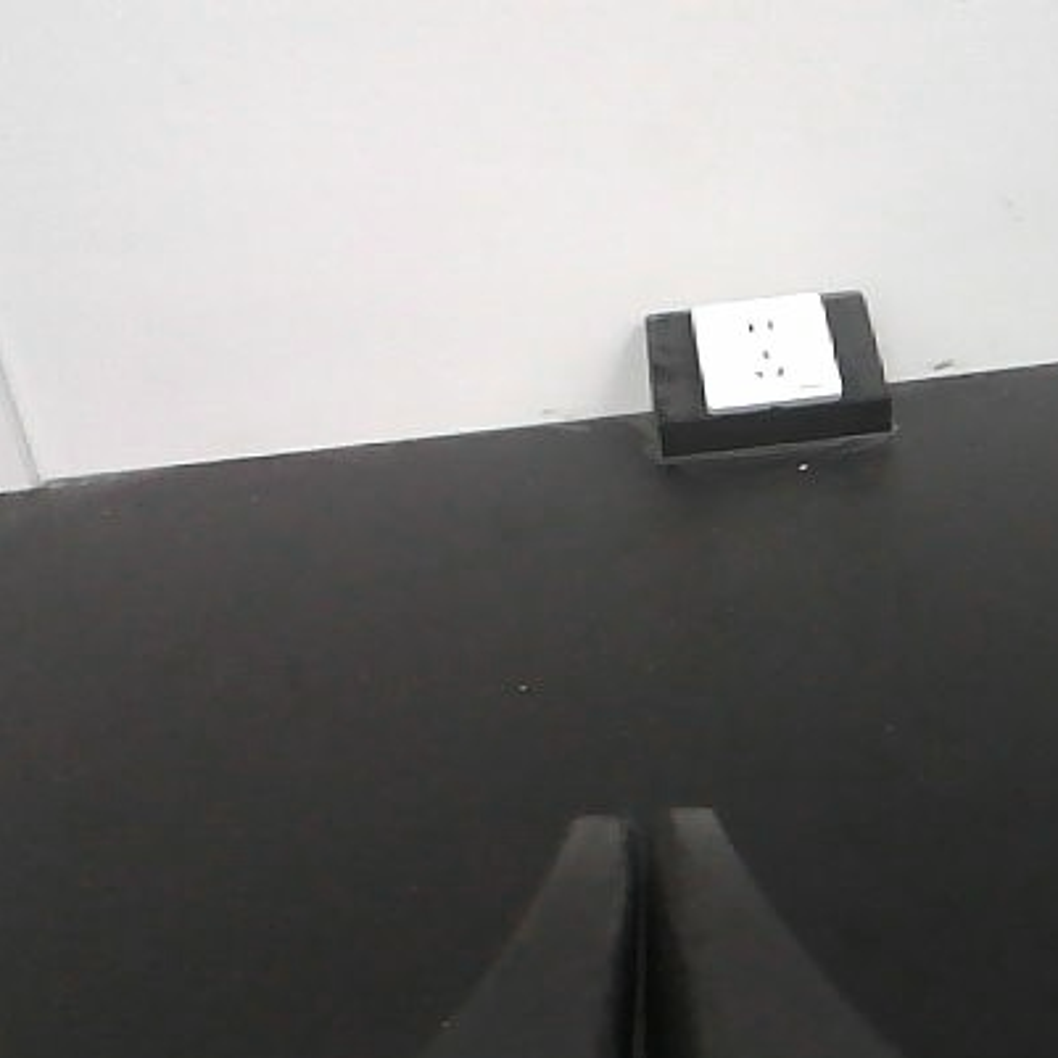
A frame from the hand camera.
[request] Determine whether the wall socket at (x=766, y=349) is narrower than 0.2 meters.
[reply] yep
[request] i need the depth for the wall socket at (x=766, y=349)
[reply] I'd estimate 828 millimeters.
